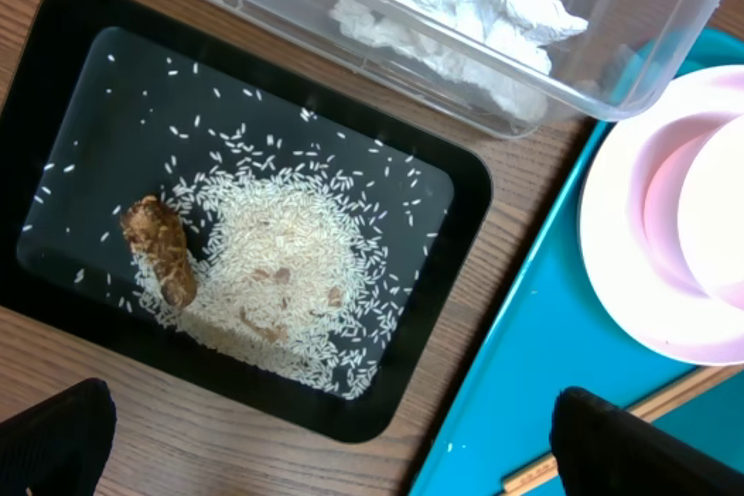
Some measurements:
Lateral offset, tool tip to the brown scrap at (150, 221)? Reply in plain English.
=> 10.8 centimeters left, roughly.
the depth at the teal tray at (555, 346)? Reply in plain English.
=> It's about 30.9 centimeters away.
Going by the picture from the wrist, should the gripper shift up or shift down to point at the shallow black tray at (81, 10)? Reply in plain English.
=> The gripper should go up.
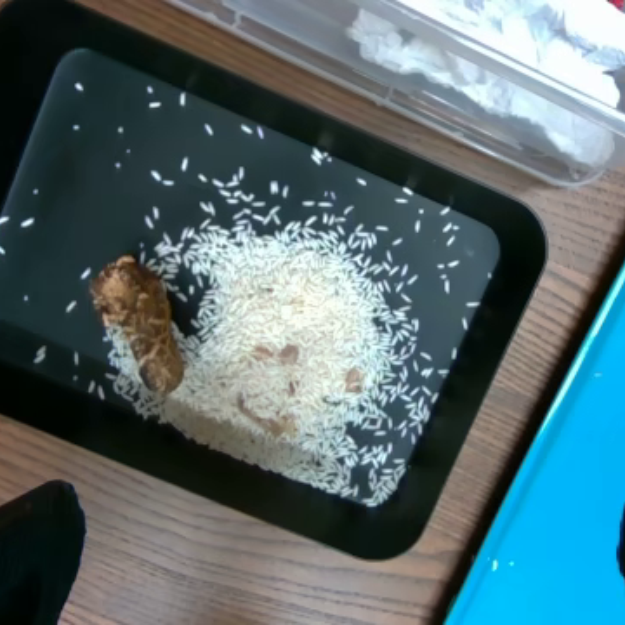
Lateral offset, tool tip to the shallow black tray at (42, 28)? Reply in plain English.
=> 14.5 centimeters left, roughly.
the depth at the brown scrap at (127, 289)? Reply in plain English.
=> It's about 27.0 centimeters away.
Going by the picture from the wrist, should the gripper shift up or shift down to point at the shallow black tray at (42, 28)? Reply in plain English.
=> The gripper should go up.
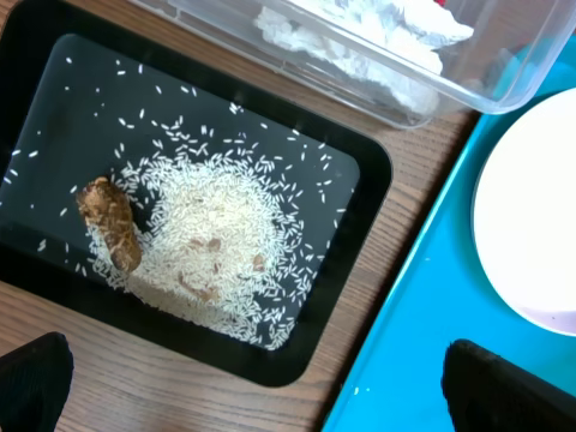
Lateral offset, tool tip to the shallow black tray at (43, 19)? Reply in plain English.
=> 14.5 centimeters left, roughly.
the depth at the shallow black tray at (43, 19)? Reply in plain English.
=> It's about 26.0 centimeters away.
Going by the picture from the wrist, should the gripper shift up or shift down to point at the shallow black tray at (43, 19)? Reply in plain English.
=> The gripper should go up.
